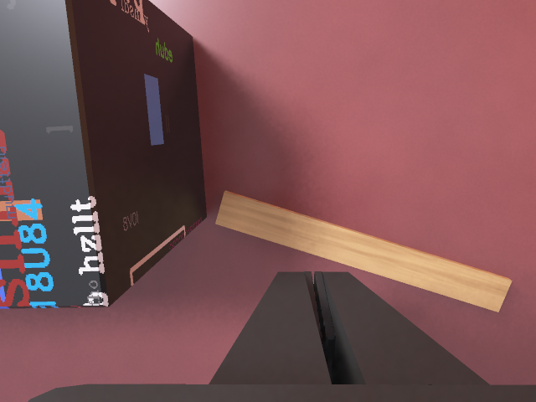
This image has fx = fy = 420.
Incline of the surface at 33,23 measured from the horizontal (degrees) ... 0
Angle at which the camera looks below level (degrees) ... 79
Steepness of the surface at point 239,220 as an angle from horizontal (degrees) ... 0
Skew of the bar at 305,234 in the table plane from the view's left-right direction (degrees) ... 17
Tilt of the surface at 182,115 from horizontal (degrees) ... 90
